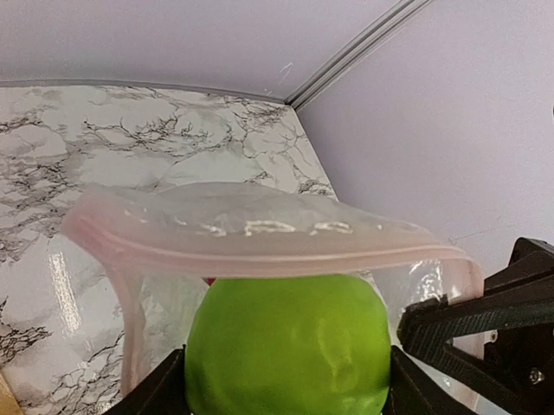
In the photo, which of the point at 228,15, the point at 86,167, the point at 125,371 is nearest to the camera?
the point at 125,371

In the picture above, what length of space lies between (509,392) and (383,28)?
0.634 m

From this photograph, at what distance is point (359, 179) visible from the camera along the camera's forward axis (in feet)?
2.035

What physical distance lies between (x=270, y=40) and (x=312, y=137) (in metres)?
0.273

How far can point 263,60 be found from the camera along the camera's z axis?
1.682ft

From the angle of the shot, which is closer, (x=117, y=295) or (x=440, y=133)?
(x=117, y=295)

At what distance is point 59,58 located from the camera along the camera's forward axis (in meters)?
0.286

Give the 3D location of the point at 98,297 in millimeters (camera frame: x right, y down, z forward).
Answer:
(-191, 88, 254)

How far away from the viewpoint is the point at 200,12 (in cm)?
34.7

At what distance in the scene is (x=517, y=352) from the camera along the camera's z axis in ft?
0.291

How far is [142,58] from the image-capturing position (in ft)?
1.231

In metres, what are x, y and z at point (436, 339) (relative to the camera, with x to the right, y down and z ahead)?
(0.056, 0.046, 0.089)

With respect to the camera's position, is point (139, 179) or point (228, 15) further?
point (228, 15)

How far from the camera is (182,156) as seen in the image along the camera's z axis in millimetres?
401

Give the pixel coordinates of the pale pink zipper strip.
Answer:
[260, 259]

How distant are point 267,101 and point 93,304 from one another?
1.709 ft

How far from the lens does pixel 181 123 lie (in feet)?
1.392

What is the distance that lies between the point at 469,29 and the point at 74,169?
68.6 centimetres
